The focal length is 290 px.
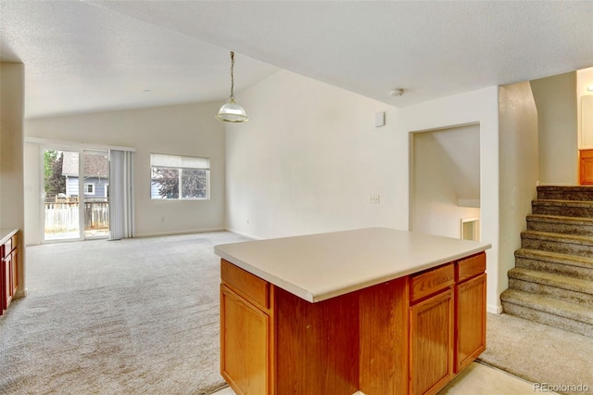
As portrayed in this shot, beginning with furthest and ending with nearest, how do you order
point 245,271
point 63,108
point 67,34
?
point 63,108
point 67,34
point 245,271

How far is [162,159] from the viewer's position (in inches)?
291

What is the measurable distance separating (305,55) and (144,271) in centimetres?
380

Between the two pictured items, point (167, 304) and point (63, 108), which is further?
point (63, 108)

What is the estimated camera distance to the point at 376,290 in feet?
5.25

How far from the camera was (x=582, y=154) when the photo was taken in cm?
499

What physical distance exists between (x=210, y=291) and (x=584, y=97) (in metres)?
6.77

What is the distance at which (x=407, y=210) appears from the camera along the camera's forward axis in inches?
140

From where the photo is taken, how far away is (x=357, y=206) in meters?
4.30

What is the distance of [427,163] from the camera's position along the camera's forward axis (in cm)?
372

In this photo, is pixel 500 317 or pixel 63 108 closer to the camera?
pixel 500 317

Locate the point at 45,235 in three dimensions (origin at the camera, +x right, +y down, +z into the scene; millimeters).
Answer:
(-5288, 811, 6082)

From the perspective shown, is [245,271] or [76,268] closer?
[245,271]

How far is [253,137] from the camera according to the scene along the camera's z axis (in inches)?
277

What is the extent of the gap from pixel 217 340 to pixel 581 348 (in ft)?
9.35

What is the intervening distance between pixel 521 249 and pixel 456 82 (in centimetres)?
199

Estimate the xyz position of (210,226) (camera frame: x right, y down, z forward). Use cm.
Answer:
(-244, 83, 820)

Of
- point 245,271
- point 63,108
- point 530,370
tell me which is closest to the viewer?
point 245,271

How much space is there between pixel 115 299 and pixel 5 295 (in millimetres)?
893

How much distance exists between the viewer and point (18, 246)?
307cm

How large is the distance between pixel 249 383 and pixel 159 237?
6.35m

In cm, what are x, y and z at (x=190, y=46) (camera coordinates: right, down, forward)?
(-135, -192, 367)

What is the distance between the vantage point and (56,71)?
134 inches
